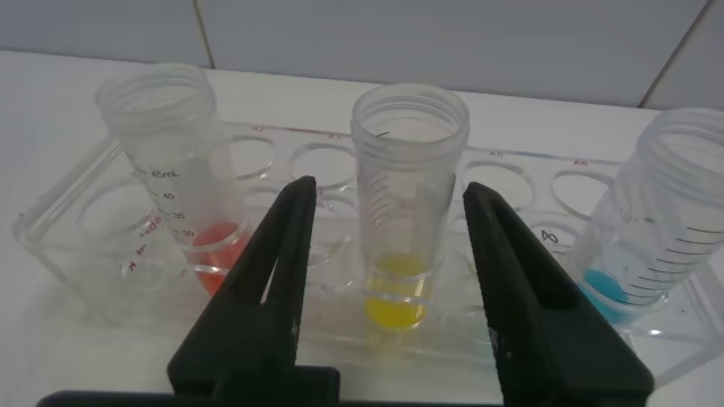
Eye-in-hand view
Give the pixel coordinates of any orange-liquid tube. (180,170)
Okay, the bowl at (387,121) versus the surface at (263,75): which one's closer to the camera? not in view
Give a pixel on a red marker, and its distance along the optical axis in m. no red marker in this image
